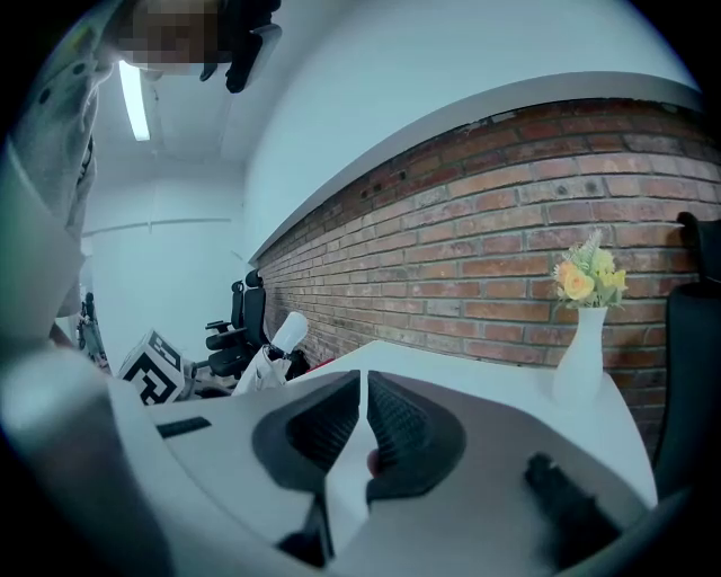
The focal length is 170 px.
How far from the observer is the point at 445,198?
44.9 cm

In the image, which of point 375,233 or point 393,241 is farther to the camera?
point 375,233

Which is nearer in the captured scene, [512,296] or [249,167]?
[512,296]

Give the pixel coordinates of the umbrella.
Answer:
[270,354]

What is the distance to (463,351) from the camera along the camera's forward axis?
46.9cm

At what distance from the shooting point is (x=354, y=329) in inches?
33.18

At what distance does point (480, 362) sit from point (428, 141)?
0.721m

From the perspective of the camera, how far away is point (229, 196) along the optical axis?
207.8 cm

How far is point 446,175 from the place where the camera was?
0.429 metres

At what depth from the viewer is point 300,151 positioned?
77.0 cm

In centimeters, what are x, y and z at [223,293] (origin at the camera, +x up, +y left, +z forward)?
(-6.3, 207.3, 213.9)

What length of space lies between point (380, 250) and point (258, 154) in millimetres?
2081

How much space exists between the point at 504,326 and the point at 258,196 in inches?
84.05

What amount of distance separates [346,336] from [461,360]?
0.592m

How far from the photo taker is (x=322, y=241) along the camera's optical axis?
37.50 inches

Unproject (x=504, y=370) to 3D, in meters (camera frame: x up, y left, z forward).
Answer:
(-0.221, -0.388, 0.360)

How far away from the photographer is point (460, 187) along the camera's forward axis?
0.410m

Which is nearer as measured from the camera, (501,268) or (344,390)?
(344,390)
